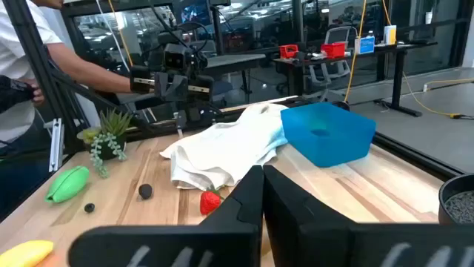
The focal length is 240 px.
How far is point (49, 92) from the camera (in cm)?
63.2
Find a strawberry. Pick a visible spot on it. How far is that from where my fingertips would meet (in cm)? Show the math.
Where the fingertips would meet: at (265, 174), depth ~ 10.9 cm
Strawberry: at (211, 197), depth ~ 36.8 cm
Ahead = object depth - fingertip depth = 36.8 - 10.9 = 25.9 cm
Right of the fingertips ~ -5.7 cm
Down from the fingertips ~ 8.0 cm
Distance = sqrt(ahead**2 + right**2 + down**2) = sqrt(25.9**2 + (-5.7)**2 + 8.0**2) = 27.7 cm
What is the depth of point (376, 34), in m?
2.931
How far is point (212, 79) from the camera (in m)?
0.559
